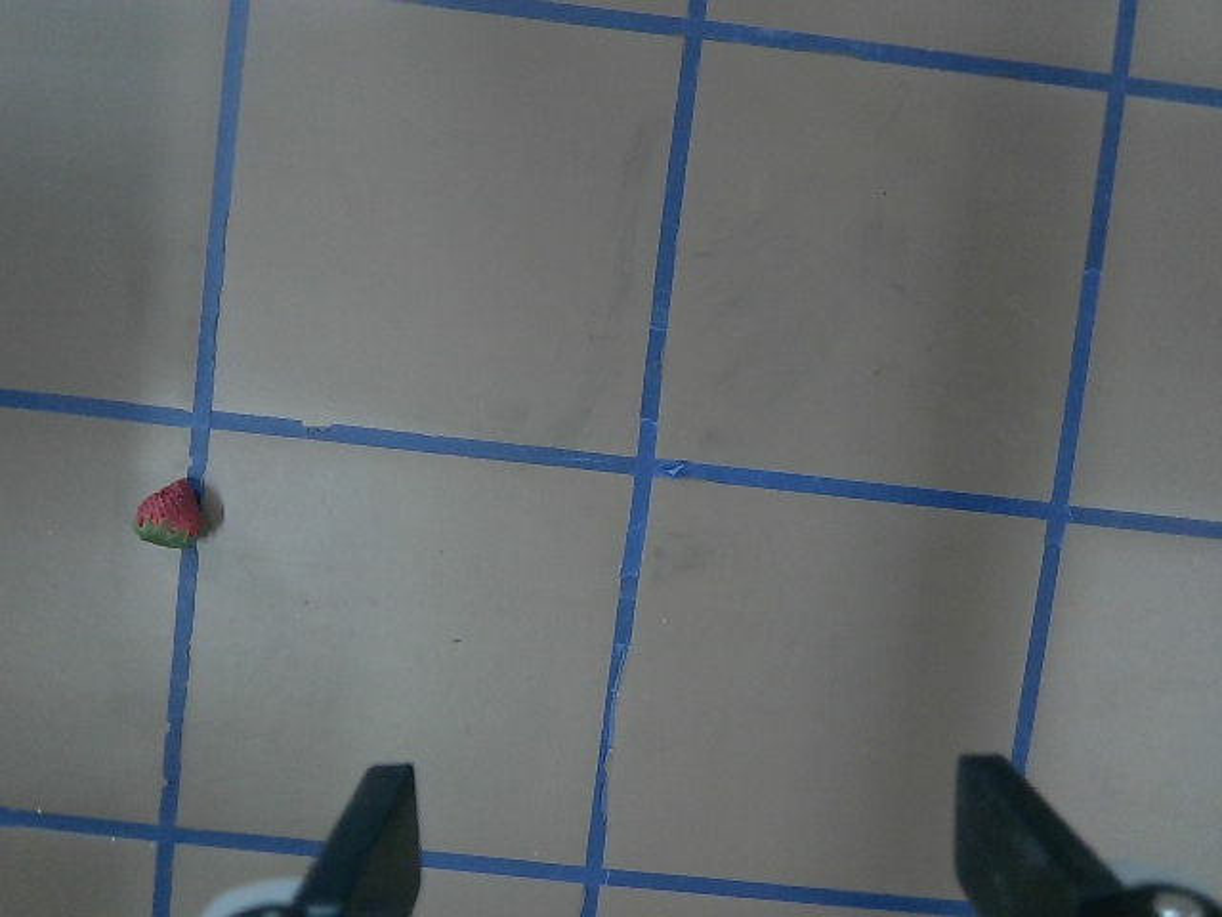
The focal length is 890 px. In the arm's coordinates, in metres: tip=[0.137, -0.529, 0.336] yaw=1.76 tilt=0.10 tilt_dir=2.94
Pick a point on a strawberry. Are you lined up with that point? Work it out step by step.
Strawberry: at (167, 516)
Where the gripper would land: (620, 558)
Gap right in the picture: about -0.237 m
Gap up in the picture: about 0.031 m
Picture right, in the arm's axes = (cos(yaw), sin(yaw)) = (cos(1.76), sin(1.76)) = (-0.188, 0.982)
Picture up, in the arm's axes = (-sin(yaw), cos(yaw)) = (-0.982, -0.188)
Move = gap right * picture right + gap up * picture up = -0.237 * (-0.188, 0.982) + 0.031 * (-0.982, -0.188) = (0.014, -0.239) m
Target = tip + move = (0.137, -0.529) + (0.014, -0.239) = (0.151, -0.768) m
Length of the move = sqrt(0.014^2 + (-0.239)^2) = 0.239 m
Lined up (within 0.02 m)? 0.239 >= 0.02, so no
